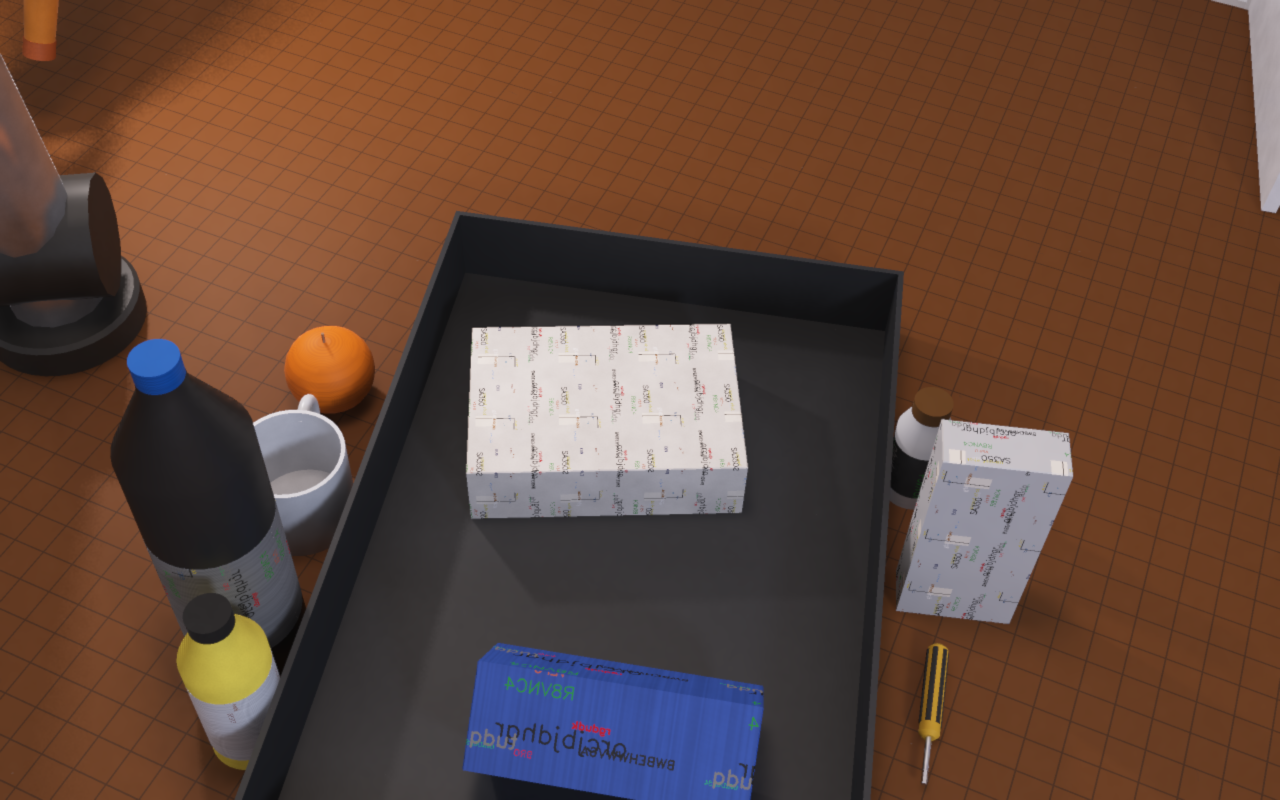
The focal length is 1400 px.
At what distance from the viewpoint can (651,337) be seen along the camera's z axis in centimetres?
117.7

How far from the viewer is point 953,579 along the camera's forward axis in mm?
1042

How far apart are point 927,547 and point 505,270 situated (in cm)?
49.0

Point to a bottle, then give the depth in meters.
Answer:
(916, 443), 1.089 meters

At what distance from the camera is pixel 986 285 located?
131.9 cm

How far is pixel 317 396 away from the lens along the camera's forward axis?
3.783ft

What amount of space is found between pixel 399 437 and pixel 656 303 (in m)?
0.279

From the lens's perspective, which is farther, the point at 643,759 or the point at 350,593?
the point at 350,593

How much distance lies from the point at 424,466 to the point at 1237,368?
727 millimetres

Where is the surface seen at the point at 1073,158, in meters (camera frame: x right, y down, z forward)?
(0.446, -0.249, 1.444)

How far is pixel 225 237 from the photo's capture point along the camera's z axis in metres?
1.332

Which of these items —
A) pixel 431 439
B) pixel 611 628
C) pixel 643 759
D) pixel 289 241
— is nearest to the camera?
pixel 643 759

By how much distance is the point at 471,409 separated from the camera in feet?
3.676

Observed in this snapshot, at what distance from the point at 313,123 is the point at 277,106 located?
49 mm

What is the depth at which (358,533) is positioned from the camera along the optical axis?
1072 mm

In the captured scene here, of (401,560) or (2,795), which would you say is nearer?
(2,795)

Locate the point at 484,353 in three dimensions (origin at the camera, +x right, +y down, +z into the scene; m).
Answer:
(-0.129, -0.038, 1.160)

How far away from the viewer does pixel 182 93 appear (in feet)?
4.826
